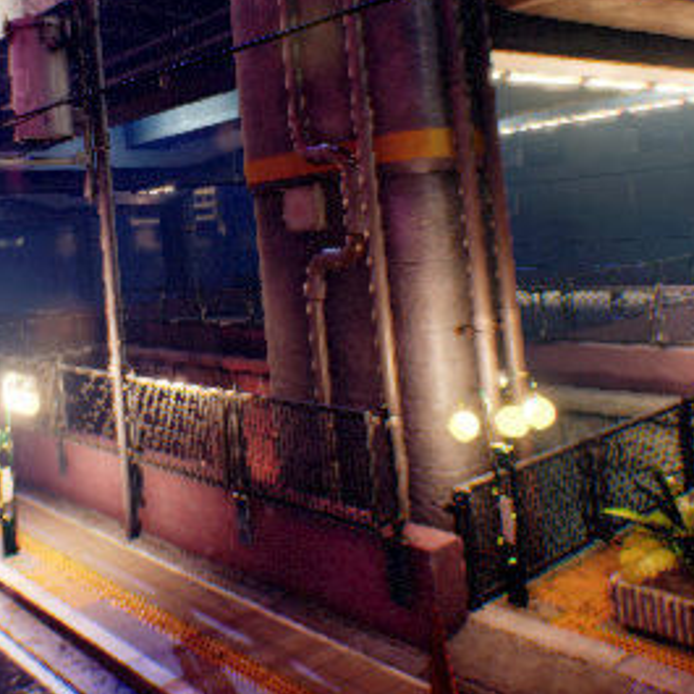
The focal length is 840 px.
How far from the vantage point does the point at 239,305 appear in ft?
147

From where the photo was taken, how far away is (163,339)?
3018 cm

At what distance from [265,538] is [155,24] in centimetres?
1362

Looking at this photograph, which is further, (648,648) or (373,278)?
(373,278)

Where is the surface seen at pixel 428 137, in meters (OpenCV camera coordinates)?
(0.89, -2.45, 9.72)

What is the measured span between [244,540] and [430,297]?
3.59 meters

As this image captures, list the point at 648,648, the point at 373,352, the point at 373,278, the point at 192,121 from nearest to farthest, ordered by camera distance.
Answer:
the point at 648,648
the point at 373,278
the point at 373,352
the point at 192,121

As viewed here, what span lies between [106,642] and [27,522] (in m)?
4.38

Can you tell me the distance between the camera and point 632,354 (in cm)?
1860

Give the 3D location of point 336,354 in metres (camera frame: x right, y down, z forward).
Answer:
(-0.21, 0.02, 11.10)

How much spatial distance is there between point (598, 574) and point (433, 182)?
449cm

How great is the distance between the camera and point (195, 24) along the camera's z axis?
17.8m

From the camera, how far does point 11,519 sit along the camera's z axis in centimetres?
1136

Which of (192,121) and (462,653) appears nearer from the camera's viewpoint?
(462,653)

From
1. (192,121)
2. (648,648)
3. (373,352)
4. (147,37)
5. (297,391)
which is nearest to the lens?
(648,648)

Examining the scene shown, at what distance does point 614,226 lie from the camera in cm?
5323

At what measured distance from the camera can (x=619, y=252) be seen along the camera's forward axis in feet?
175

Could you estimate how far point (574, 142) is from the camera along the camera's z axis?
53.7 m

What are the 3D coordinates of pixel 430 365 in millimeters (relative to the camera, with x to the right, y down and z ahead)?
(867, 119, 10190)

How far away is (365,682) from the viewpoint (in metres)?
8.34

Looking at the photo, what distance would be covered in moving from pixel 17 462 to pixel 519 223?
51928 millimetres

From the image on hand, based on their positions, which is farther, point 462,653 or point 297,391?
point 297,391

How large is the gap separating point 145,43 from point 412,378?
13080 mm
